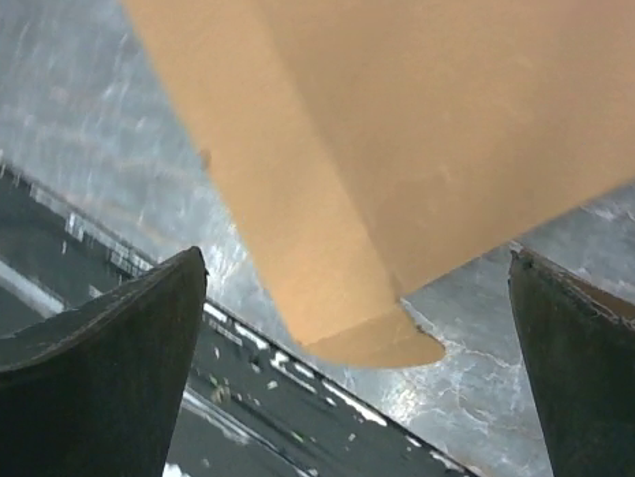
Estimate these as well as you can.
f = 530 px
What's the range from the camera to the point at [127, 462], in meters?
Roughly 0.106 meters.

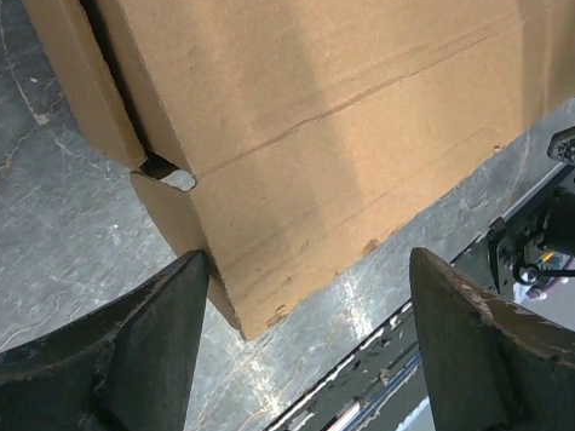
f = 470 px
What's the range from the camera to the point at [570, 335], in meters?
Roughly 0.079 meters.

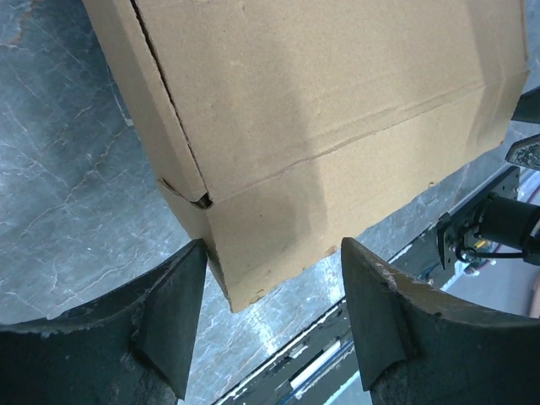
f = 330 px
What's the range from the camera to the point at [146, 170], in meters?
Roughly 0.199 meters.

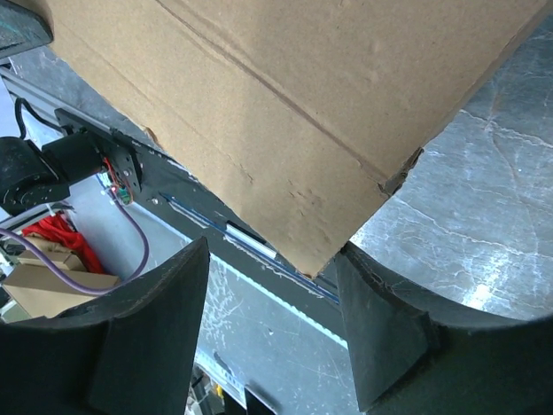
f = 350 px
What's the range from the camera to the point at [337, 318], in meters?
Roughly 0.343 meters.

